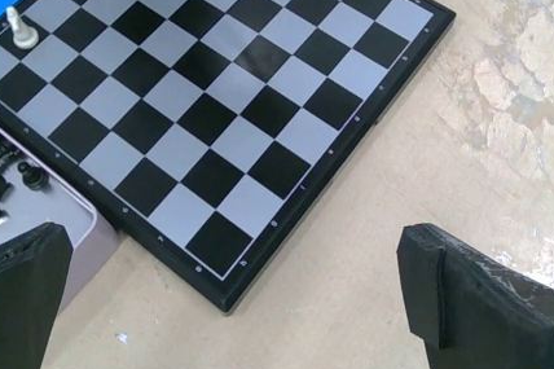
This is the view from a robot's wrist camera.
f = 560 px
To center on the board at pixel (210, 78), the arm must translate left.
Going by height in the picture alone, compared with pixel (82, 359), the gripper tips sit higher.
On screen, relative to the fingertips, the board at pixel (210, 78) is higher.
